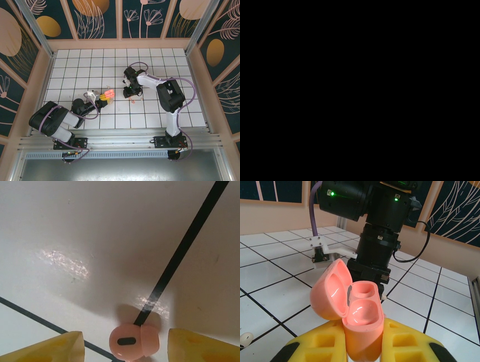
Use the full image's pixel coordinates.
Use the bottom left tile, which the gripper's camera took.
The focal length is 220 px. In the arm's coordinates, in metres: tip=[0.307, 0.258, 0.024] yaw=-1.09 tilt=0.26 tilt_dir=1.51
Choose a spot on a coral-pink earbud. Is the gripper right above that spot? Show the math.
Coral-pink earbud: pixel (134, 343)
Where the gripper would land: (125, 339)
Offset right in the image ≈ 0.004 m
Offset up in the image ≈ -0.002 m
Image right, in the arm's axes = (cos(yaw), sin(yaw)) = (cos(-1.09), sin(-1.09)) = (0.462, -0.887)
Image up, in the arm's axes = (-sin(yaw), cos(yaw)) = (0.887, 0.462)
Move = offset right × image right + offset up × image up = 0.004 × (0.462, -0.887) + (-0.002) × (0.887, 0.462) = (0.000, -0.004) m
Target = tip + move = (0.307, 0.258) + (0.000, -0.004) = (0.307, 0.254) m
Length of the move = √(0.000² + (-0.004)²) = 0.004 m
Lined up (within 0.02 m)? 0.004 < 0.02, so yes
